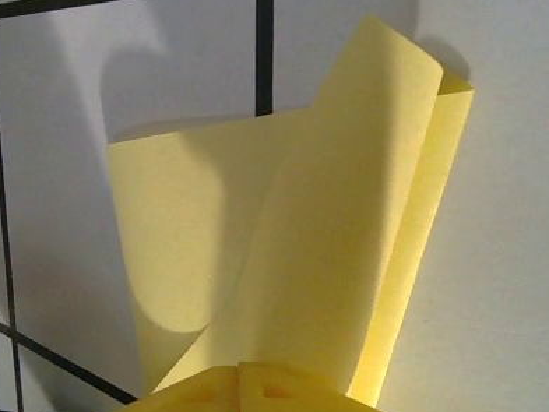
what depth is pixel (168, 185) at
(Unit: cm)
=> 11.6 centimeters
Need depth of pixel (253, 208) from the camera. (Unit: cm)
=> 10.4 centimeters
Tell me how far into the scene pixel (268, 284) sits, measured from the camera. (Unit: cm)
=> 10.0 centimeters
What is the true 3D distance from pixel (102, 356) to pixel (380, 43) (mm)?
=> 108 millimeters
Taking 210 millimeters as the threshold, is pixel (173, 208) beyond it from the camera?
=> no
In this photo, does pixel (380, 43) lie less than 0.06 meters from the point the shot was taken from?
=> no
